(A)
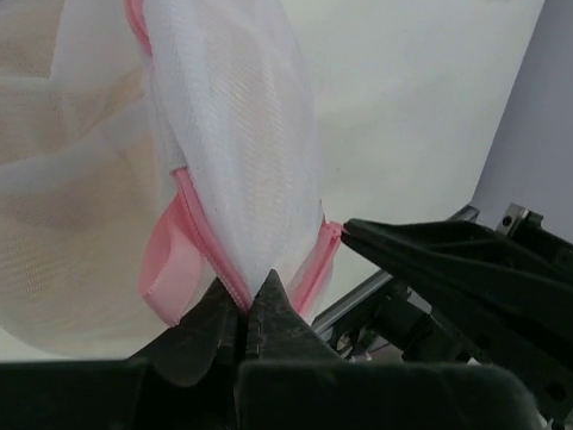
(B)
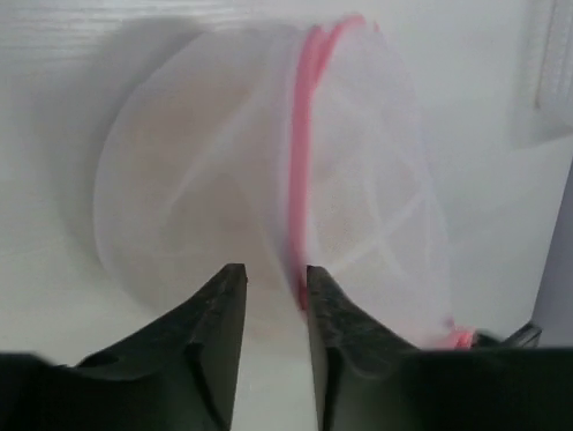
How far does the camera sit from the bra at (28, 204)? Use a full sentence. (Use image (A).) The bra at (28, 204) appears at a camera distance of 0.174 m.
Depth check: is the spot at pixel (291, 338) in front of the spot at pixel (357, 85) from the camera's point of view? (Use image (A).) yes
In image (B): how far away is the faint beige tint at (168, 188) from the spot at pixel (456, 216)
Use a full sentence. Measured point to point, the spot at pixel (456, 216) and the faint beige tint at (168, 188) are 0.351 m apart.
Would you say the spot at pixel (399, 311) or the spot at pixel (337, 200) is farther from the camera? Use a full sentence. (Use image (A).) Between the spot at pixel (399, 311) and the spot at pixel (337, 200), the more distant from the lens is the spot at pixel (399, 311).
